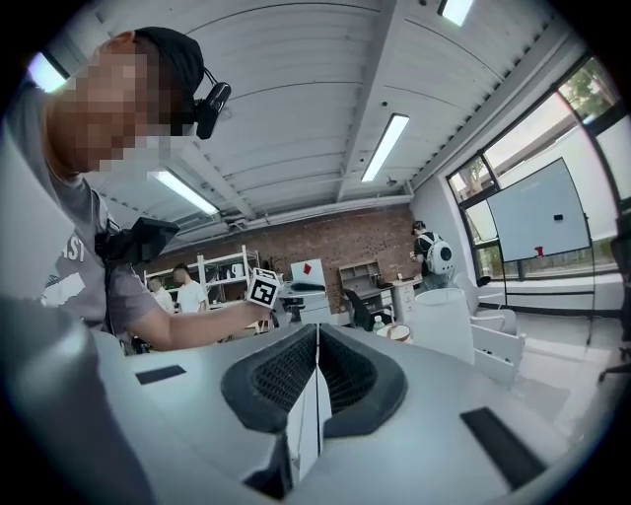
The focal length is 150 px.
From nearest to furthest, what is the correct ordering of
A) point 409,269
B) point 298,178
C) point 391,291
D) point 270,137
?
1. point 270,137
2. point 298,178
3. point 391,291
4. point 409,269

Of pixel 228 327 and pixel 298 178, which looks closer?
pixel 228 327

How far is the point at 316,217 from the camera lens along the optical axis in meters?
3.36

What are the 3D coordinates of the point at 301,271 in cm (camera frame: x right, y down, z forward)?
(-27.6, 34.5, 255.3)

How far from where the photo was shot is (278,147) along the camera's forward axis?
5.489 feet

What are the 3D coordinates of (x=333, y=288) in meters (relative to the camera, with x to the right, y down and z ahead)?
(0.351, 0.782, 3.117)

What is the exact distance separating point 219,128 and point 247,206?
1798 mm

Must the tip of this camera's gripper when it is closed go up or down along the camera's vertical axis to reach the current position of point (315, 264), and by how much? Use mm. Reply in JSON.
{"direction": "down", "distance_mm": 174}

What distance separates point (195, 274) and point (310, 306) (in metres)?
2.93

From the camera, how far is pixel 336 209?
311.7cm

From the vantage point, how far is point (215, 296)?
2.88 meters

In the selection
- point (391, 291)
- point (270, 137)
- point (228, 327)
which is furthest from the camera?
point (391, 291)

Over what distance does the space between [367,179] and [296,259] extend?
2095 mm

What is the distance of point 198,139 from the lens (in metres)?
1.17

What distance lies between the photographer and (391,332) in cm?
46.7

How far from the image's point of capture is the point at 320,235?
10.826 ft

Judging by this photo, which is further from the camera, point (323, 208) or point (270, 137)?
point (323, 208)

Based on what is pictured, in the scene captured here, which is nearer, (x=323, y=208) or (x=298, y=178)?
(x=298, y=178)

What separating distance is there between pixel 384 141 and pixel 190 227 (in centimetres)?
367.8

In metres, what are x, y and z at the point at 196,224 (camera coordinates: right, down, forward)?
(-2.478, -0.563, 2.573)

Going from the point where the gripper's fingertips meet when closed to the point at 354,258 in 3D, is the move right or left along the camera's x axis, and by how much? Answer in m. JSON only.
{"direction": "right", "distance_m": 0.824}

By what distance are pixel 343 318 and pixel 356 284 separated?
2.517ft

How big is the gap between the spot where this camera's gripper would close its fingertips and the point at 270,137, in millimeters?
2049

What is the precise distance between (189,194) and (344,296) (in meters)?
3.16

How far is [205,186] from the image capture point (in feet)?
6.40

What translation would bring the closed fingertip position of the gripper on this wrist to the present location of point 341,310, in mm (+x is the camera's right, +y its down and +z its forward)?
(525, 1188, 2929)

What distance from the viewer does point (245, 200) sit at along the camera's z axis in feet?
8.88
